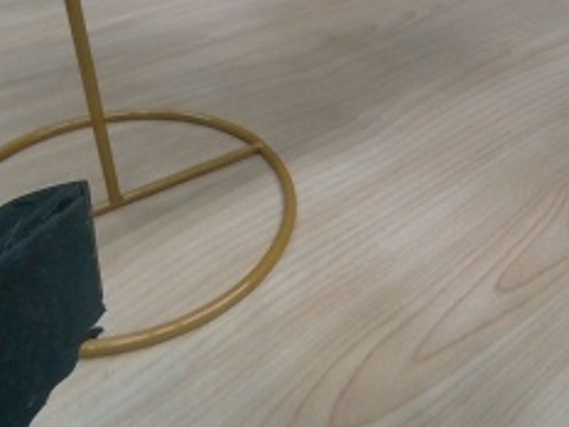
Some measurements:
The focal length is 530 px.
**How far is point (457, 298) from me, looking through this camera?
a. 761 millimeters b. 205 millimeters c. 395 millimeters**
b.

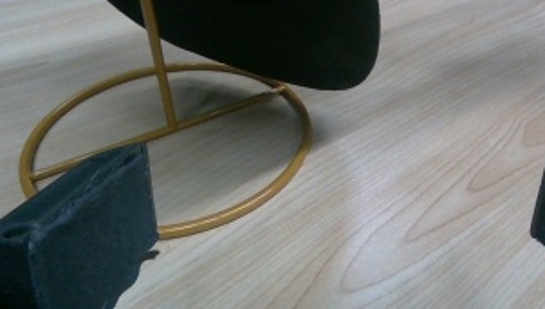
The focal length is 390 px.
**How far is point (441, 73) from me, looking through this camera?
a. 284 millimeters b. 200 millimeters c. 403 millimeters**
a.

